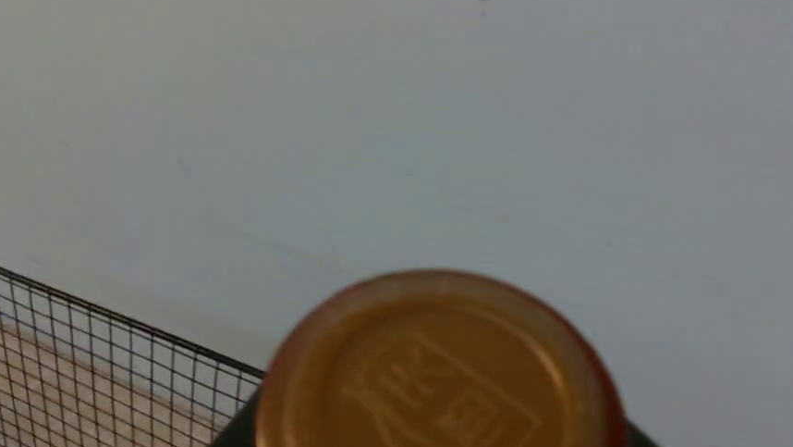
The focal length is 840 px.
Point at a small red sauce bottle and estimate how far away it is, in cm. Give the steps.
Position in the image: (439, 409)
Edge pixels: (261, 394), (616, 394)
Apparent size = 616 − 261 = 355 px
Real size ≈ 3.4 cm
Distance = focal length × real size ÷ apparent size = 840 × 3.4 ÷ 355 = 8.0 cm
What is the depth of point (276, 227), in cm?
59.4
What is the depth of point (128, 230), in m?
0.670
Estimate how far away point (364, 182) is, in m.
0.542
